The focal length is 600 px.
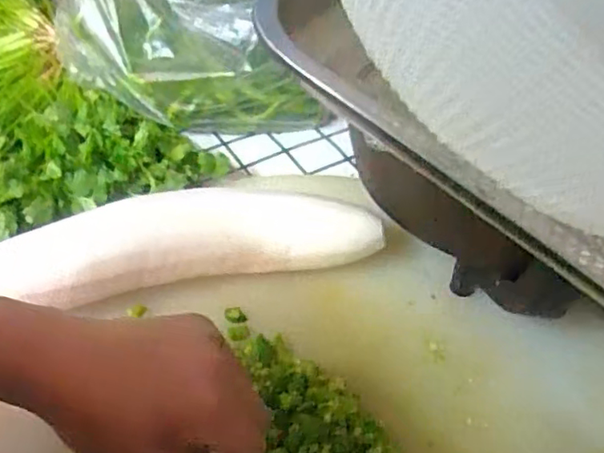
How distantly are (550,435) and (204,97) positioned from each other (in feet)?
1.319

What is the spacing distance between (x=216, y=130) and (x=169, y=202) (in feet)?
0.617

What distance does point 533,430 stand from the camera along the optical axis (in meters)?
0.383

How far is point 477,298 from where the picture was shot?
45.5cm

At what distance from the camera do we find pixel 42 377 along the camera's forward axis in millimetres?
270

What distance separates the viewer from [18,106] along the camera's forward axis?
58.9 centimetres

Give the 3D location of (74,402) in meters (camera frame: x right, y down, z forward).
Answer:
(-0.103, 0.080, 0.268)

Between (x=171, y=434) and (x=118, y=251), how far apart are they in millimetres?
170

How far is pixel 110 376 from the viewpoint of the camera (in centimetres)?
26.6

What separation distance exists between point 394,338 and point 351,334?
0.100 ft

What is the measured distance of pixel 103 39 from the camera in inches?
22.55

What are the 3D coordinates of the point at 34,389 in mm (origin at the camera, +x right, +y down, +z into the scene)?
(-123, 75, 271)

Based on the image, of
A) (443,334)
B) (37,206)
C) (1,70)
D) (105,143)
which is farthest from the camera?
(1,70)

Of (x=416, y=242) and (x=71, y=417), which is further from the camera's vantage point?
(x=416, y=242)

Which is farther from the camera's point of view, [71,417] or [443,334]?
[443,334]

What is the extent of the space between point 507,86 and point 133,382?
0.955 ft

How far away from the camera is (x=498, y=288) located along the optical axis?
424 mm

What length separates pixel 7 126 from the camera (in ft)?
1.885

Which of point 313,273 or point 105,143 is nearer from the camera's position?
point 313,273

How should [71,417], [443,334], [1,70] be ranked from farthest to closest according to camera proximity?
[1,70] > [443,334] > [71,417]

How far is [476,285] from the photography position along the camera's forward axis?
45.4cm

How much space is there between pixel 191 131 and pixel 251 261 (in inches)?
8.60

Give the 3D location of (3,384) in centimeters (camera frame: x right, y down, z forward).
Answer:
(-13.8, 7.3, 27.2)
